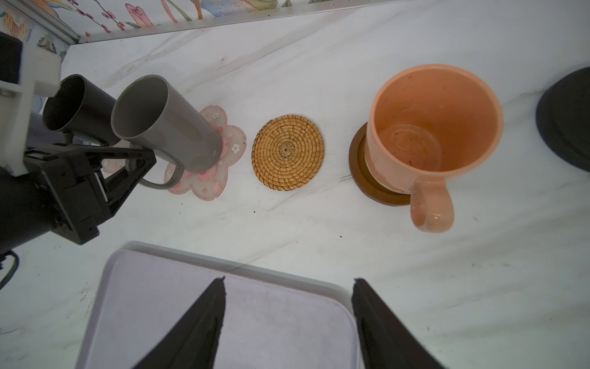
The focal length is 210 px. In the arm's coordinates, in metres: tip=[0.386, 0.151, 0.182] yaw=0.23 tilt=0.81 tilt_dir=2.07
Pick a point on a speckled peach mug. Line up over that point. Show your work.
Speckled peach mug: at (434, 127)
Where the gripper would land: (325, 266)
Offset right in the picture ≈ 0.125 m
Offset up in the picture ≈ 0.136 m
Picture right, in the arm's axes = (cos(yaw), sin(yaw)) = (cos(0.23), sin(0.23)) = (0.974, 0.228)
Picture up, in the arm's axes = (-sin(yaw), cos(yaw)) = (-0.228, 0.974)
Move = offset right · picture right + offset up · picture up = 0.125 · (0.974, 0.228) + 0.136 · (-0.228, 0.974) = (0.091, 0.161) m
Goal = tip + move = (0.386, 0.151) + (0.091, 0.161) = (0.477, 0.312) m
Distance to move = √(0.091² + 0.161²) = 0.185 m
Already lined up (within 0.02 m)? 0.185 ≥ 0.02, so no
